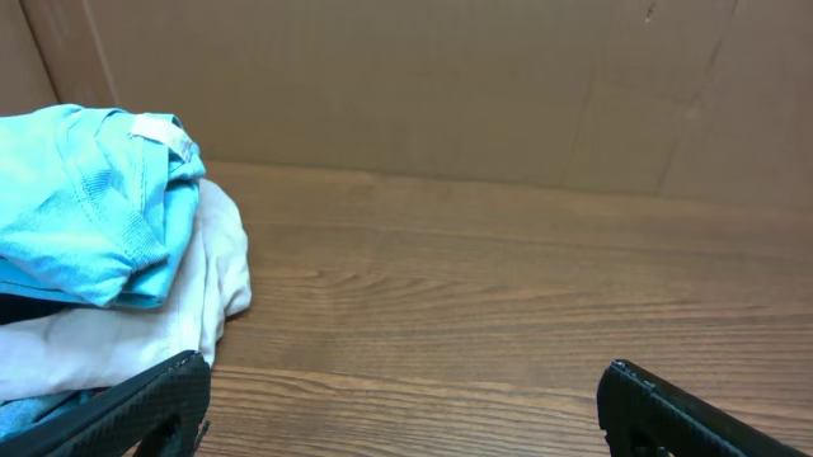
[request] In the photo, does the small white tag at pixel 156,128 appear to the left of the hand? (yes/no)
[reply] yes
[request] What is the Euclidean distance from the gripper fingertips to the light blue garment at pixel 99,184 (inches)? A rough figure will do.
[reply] Measured from the fingertips, the light blue garment at pixel 99,184 is 9 inches away.
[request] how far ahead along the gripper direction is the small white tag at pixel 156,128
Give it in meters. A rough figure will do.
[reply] Moving straight along its axis, the tool tip reaches the level of the small white tag at pixel 156,128 after 0.24 meters.
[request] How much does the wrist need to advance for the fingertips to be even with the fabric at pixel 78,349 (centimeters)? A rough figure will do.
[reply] For the fingertips to be even with the fabric at pixel 78,349, the arm must advance 11 centimeters.
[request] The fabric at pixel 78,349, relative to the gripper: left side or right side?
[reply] To reach the fabric at pixel 78,349, the hand has to go left.
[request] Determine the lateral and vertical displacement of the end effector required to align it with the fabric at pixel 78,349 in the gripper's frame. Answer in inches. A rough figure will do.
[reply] The alignment correction needed for the fabric at pixel 78,349 in the gripper's own frame is 8 inches to the left and 4 inches down.
